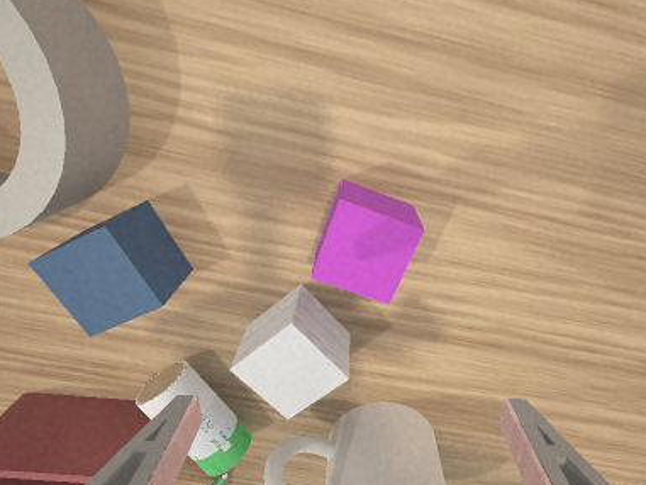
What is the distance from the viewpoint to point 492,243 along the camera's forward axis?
0.212 metres

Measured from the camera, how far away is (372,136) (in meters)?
0.199

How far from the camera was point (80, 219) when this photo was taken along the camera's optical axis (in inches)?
8.80

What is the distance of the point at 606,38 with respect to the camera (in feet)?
0.588

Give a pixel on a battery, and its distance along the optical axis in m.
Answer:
(217, 426), 0.233 m

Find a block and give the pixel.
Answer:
(367, 243)

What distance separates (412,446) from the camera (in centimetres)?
22.1

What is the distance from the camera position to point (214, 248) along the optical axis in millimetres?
224

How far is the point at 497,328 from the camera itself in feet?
0.749

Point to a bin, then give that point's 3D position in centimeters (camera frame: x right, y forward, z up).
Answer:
(38, 451), at (-14.7, 22.3, -11.0)
